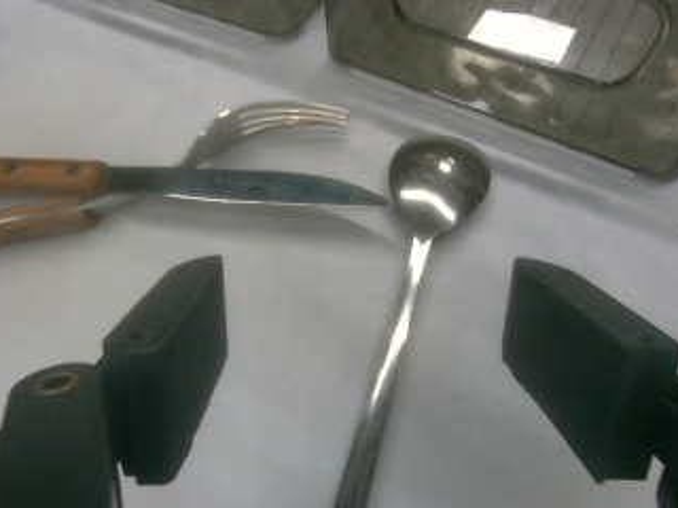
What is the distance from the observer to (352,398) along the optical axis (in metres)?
0.14

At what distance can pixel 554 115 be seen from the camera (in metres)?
0.17

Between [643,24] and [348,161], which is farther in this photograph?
[348,161]

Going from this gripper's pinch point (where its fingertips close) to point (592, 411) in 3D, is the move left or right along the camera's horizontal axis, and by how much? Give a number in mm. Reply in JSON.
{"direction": "right", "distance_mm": 35}

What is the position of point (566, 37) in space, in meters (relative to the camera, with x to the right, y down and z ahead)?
(0.072, -0.069, 0.148)

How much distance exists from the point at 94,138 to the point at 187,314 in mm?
158

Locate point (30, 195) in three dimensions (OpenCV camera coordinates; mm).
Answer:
(-118, -22, 171)

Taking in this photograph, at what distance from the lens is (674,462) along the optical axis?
64 mm

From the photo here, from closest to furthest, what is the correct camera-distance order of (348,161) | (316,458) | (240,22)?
(316,458)
(348,161)
(240,22)

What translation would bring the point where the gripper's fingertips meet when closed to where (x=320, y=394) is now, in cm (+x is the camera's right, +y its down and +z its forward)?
(-1.1, 3.7, 2.9)

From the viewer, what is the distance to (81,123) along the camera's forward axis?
20.0cm

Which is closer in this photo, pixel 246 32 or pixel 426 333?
pixel 426 333

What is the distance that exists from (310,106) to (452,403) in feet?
0.39

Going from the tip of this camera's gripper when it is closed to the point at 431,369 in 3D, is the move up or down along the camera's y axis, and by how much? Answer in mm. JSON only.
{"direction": "down", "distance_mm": 29}

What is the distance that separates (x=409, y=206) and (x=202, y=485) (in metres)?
0.11

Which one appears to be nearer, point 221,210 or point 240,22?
point 221,210

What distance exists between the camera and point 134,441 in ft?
0.22

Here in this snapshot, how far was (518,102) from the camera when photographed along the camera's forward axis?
17.4 cm

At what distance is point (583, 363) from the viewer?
7.5 cm

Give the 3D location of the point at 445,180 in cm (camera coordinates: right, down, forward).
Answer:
(4.0, -2.7, 17.3)

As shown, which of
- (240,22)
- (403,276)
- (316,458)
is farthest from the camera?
(240,22)

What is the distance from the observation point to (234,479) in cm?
13.1

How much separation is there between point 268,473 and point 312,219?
0.09m

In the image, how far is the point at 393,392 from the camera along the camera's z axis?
5.56 inches

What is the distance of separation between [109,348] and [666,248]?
175mm

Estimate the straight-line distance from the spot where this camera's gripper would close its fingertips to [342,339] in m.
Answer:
0.04

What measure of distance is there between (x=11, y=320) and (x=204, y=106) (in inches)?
4.48
